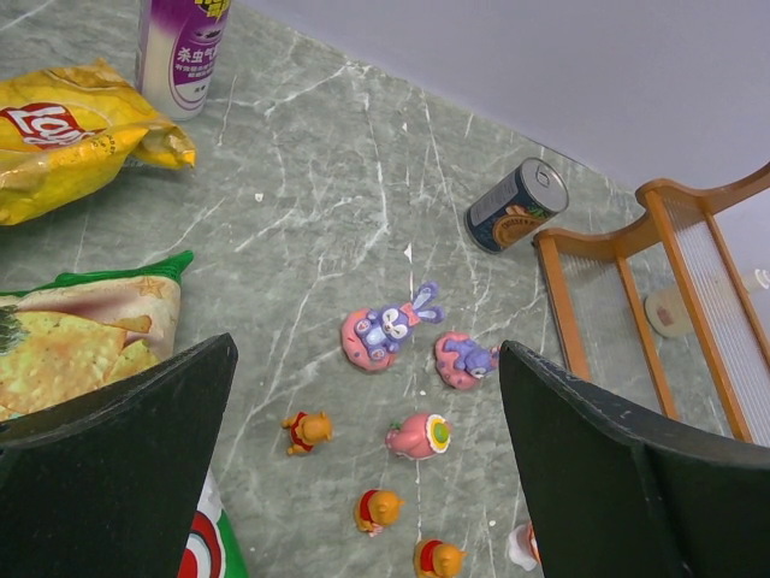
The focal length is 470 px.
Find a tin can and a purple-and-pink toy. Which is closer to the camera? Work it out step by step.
Tin can: at (531, 195), depth ≈ 52.1 cm
Purple-and-pink toy: at (375, 334), depth ≈ 44.5 cm
Compare the depths: 44.5 < 52.1
Closer: purple-and-pink toy
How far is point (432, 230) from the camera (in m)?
0.577
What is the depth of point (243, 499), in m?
0.360
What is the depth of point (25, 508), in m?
0.065
